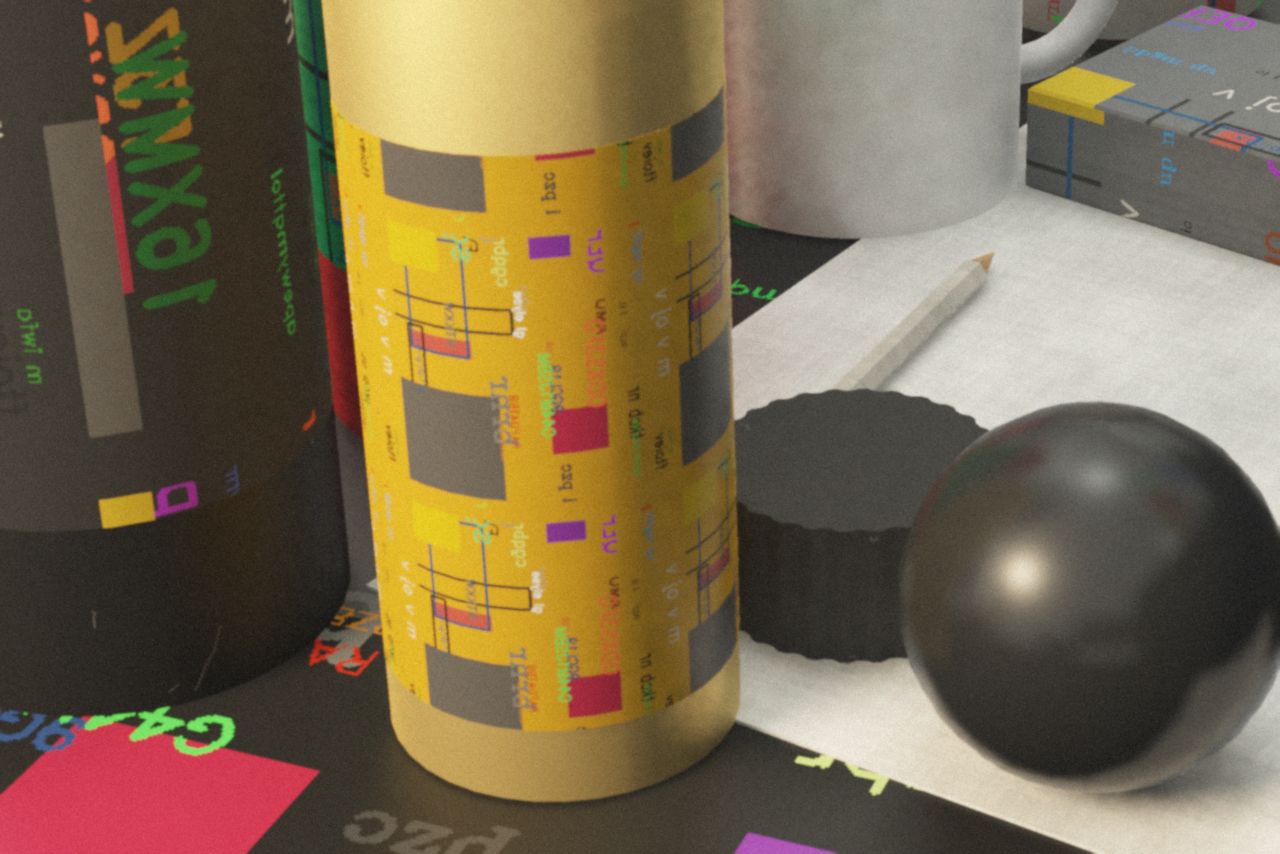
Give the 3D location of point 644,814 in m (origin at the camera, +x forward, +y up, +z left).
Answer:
(0.489, -0.067, -0.001)

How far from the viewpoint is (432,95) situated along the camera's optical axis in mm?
432

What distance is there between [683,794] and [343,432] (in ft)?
0.509

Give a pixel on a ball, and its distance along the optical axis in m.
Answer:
(1093, 597), 0.449 m

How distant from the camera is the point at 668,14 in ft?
1.422

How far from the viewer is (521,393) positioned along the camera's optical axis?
17.86 inches

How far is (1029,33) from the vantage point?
80.2 cm

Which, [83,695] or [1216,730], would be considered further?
[83,695]

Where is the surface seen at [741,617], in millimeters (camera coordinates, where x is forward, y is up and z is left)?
(537, -36, -19)

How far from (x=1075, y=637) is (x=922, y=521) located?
3.8 cm

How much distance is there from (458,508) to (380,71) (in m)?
0.076

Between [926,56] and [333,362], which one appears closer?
[333,362]

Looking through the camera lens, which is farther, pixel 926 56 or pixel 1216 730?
pixel 926 56

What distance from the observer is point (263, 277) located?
502 millimetres

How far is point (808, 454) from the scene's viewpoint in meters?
0.539

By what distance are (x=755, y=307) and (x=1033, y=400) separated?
78 mm

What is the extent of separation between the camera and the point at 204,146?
0.482m

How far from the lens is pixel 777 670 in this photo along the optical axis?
526 mm
